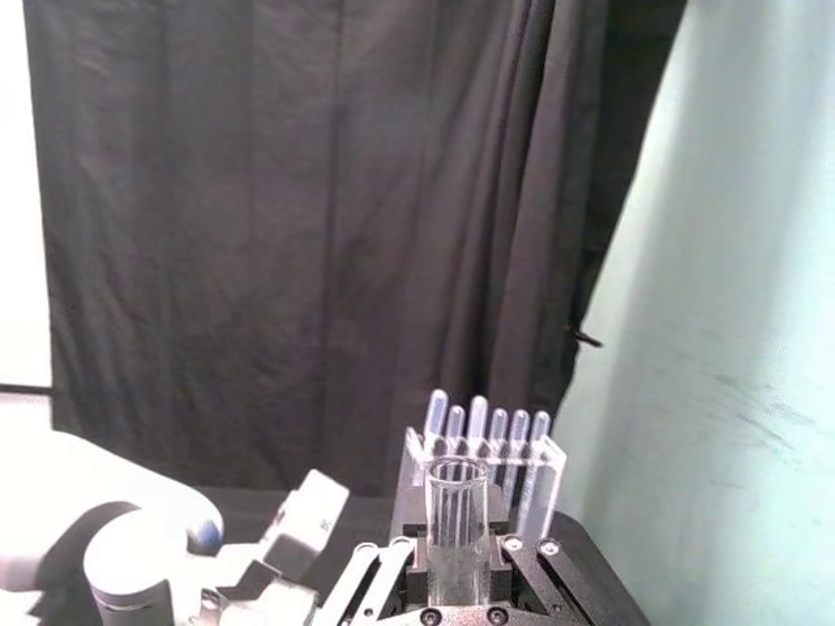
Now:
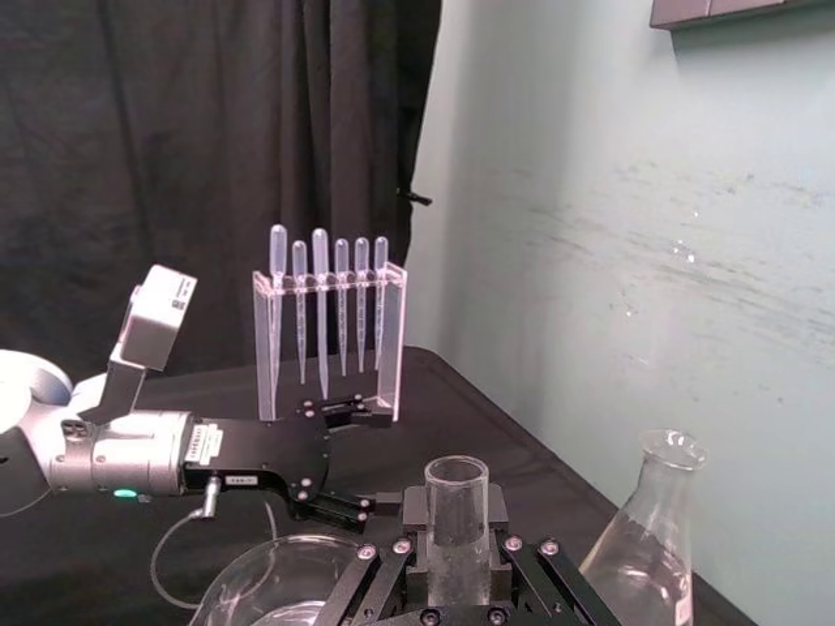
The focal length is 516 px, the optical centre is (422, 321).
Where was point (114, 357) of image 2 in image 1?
[257, 558]
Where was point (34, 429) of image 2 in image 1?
[178, 582]
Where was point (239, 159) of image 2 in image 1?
[418, 282]
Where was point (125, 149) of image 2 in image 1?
[325, 262]
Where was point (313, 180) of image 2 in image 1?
[483, 314]
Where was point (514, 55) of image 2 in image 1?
[715, 212]
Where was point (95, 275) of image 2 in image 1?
[276, 365]
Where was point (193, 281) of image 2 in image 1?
[345, 494]
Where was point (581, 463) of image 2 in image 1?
out of view
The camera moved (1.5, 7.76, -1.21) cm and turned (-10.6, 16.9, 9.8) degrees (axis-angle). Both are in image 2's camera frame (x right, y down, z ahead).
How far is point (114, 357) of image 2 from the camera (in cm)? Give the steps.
In image 1: (257, 558)
Lens distortion: small
With the camera's turn undone = (257, 558) rotated by (10.6, -16.9, -9.8) degrees = (128, 512)
Parallax in y = 512 - 357 = 155 px
Pixels from centre = 512 - 321 = 191 px
Depth = (focal length × move down - pixels from centre × move ahead) / parallax = (516 × 7.76 - 191 × (-1.21)) / 155 = (4004.16 - (-231.11)) / 155 = 4235.27 / 155 = 27.3 cm
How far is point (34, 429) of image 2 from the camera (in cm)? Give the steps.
In image 1: (178, 582)
Lens distortion: small
With the camera's turn undone = (178, 582) rotated by (10.6, -16.9, -9.8) degrees = (40, 561)
Parallax in y = 561 - 429 = 132 px
Pixels from centre = 561 - 321 = 240 px
Depth = (focal length × move down - pixels from centre × move ahead) / parallax = (516 × 7.76 - 240 × (-1.21)) / 132 = (4004.16 - (-290.4)) / 132 = 4294.56 / 132 = 32.5 cm
